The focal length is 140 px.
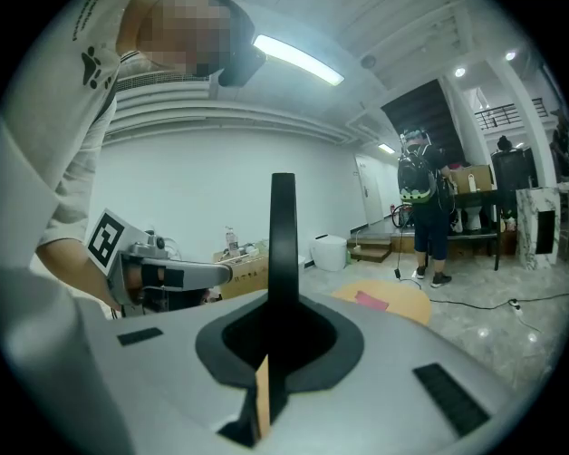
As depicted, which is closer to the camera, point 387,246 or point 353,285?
point 353,285

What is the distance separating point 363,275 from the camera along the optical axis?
160.4 cm

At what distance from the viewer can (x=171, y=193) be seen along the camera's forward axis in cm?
139.1

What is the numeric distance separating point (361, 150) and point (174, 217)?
188.64 inches

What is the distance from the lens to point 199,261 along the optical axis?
1.544 meters

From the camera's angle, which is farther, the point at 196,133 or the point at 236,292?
the point at 196,133

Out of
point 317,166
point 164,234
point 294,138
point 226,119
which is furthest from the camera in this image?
point 317,166

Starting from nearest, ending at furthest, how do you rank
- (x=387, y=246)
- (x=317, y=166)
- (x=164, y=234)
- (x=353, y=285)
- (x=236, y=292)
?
(x=353, y=285) → (x=236, y=292) → (x=164, y=234) → (x=387, y=246) → (x=317, y=166)

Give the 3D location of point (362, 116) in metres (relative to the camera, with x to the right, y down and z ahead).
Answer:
(1.619, -2.258, 2.100)

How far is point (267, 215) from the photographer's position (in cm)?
199.1

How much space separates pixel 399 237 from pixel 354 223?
1.205m

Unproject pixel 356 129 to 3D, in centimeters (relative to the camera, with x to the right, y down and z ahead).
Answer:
(154.5, -208.1, 233.2)

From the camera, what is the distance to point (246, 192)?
1852 mm

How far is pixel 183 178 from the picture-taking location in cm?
145.6

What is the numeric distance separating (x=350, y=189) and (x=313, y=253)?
189.3 cm

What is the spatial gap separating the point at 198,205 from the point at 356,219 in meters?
3.210

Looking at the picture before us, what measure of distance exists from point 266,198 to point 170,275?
1.944m

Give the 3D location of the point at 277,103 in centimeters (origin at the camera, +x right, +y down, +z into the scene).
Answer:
(-10.3, -203.0, 177.2)

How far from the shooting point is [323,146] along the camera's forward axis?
2.690 m

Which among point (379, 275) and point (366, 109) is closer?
point (379, 275)

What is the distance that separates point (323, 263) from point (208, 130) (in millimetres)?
2660

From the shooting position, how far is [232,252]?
124.8 cm

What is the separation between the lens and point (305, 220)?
2.315m
